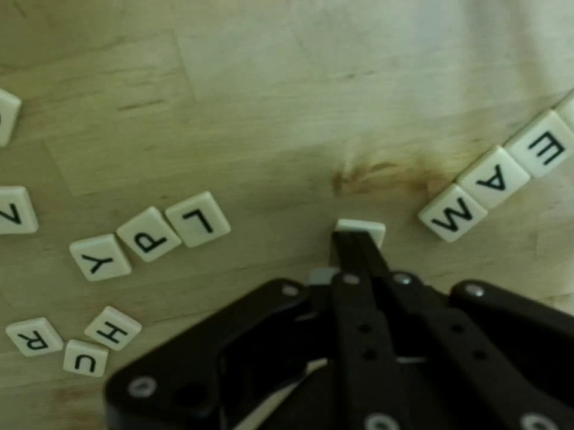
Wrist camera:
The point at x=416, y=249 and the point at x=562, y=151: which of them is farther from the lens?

The point at x=416, y=249 is deeper.

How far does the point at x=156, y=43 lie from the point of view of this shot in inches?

5.3 in.

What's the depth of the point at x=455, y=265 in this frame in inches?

Estimated at 7.3 in.

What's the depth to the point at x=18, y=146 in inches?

5.9 in from the camera.

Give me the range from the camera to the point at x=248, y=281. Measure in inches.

Estimated at 7.3 in.

